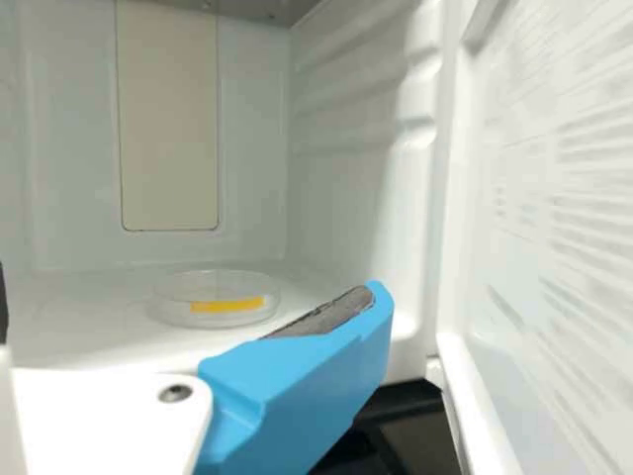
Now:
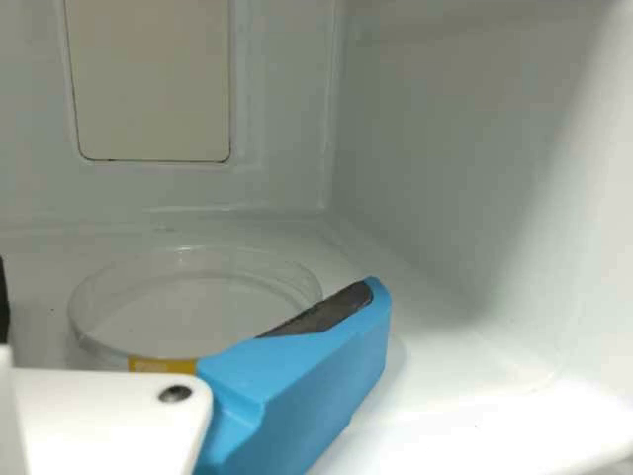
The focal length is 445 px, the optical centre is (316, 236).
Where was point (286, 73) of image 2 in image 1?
[254, 173]
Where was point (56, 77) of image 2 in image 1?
[111, 180]
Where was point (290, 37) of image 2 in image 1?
[255, 151]
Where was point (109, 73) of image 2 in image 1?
[144, 176]
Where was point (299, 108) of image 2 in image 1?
[263, 193]
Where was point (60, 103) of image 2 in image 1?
[112, 195]
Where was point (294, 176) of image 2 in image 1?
[261, 237]
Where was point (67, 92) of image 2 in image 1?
[117, 188]
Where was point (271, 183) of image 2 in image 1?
[246, 242]
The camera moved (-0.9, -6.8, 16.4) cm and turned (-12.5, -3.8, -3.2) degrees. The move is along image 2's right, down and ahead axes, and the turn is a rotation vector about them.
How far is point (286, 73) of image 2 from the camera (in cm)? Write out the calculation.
Same point in image 1: (254, 173)
Lens distortion: small
Without the rotation = (254, 173) rotated by (12.5, 3.8, 3.2) degrees = (288, 67)
Parallax in y = 67 - 73 = -6 px, too small to triangulate
Depth by eye ≈ 31.5 cm
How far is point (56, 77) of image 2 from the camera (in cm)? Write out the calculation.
Same point in image 1: (111, 180)
Lens distortion: small
Without the rotation = (111, 180) rotated by (12.5, 3.8, 3.2) degrees = (142, 69)
Parallax in x = 142 - 56 = 86 px
Pixels from centre = 142 - 316 = -174 px
Depth = (focal length × move right - pixels from centre × move ahead) / parallax = (445 × (-0.9) - (-174) × 16.4) / 86 = (-400.5 - (-2853.6)) / 86 = 2453.1 / 86 = 28.5 cm
